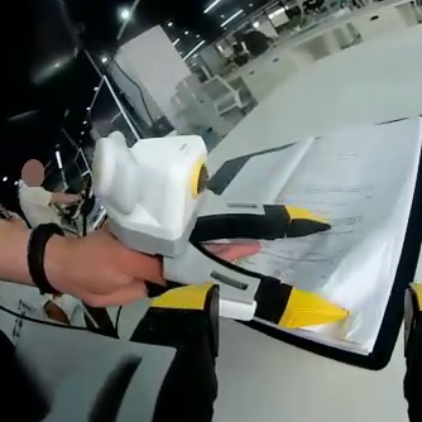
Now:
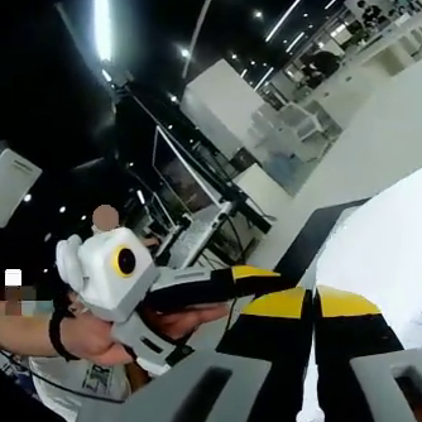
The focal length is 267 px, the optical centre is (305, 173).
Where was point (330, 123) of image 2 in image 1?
[250, 100]
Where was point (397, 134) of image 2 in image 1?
[301, 106]
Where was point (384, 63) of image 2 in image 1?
[312, 50]
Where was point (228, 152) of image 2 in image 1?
[149, 119]
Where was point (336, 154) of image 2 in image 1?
[249, 121]
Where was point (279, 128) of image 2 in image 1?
[201, 100]
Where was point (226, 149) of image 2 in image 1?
[148, 116]
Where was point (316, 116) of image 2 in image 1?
[238, 92]
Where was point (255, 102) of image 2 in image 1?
[182, 72]
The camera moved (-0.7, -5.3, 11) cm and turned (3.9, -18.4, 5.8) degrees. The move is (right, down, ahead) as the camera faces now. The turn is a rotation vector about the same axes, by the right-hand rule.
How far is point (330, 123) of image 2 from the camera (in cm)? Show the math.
In image 1: (250, 100)
Lens distortion: small
Corrected for the turn = (250, 100) rotated by (-3.9, 18.4, -5.8) degrees = (331, 122)
Shift in x = 331 - 330 = 1 px, too small to triangulate
Estimated depth ≈ 328.6 cm
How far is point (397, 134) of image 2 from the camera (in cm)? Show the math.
In image 1: (301, 106)
Lens distortion: too large to triangulate
Estimated depth ≈ 54.3 cm
